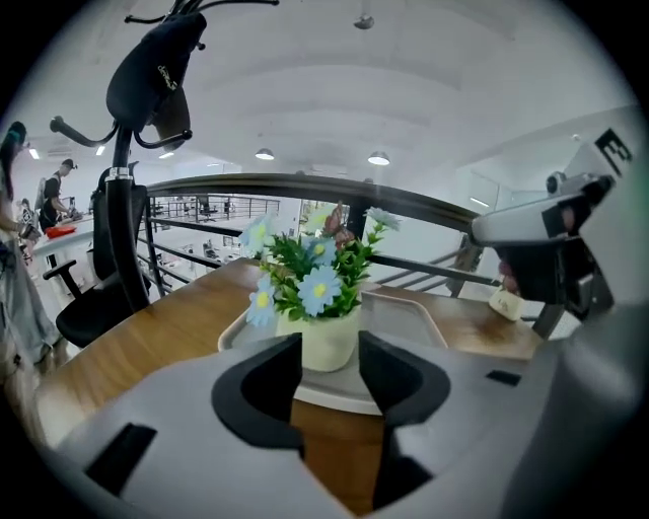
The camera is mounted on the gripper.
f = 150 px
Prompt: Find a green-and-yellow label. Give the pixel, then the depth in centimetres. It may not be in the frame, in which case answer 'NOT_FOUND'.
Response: NOT_FOUND

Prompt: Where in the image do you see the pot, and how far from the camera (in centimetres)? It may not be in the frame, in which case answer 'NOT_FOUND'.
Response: (330, 343), 15 cm

